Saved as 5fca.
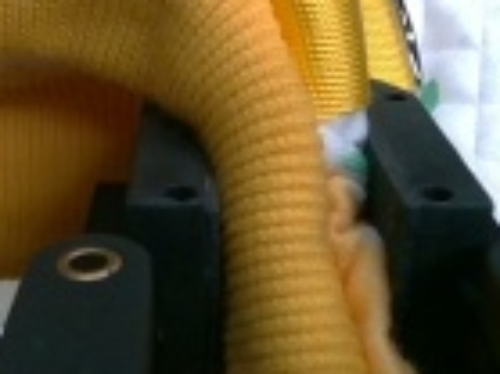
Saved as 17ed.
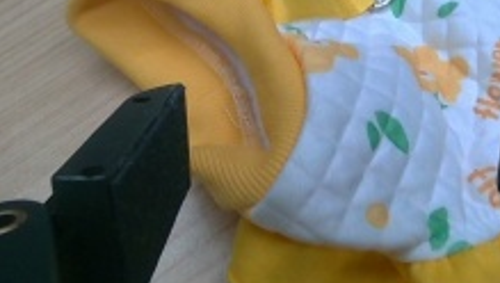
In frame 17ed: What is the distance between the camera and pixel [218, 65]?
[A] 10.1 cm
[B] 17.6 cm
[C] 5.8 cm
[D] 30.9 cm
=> B
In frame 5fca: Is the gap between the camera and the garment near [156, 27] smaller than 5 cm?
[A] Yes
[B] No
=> B
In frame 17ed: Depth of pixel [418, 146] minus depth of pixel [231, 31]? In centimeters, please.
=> -2.1 cm
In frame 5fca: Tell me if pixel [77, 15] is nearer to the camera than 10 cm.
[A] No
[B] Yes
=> B
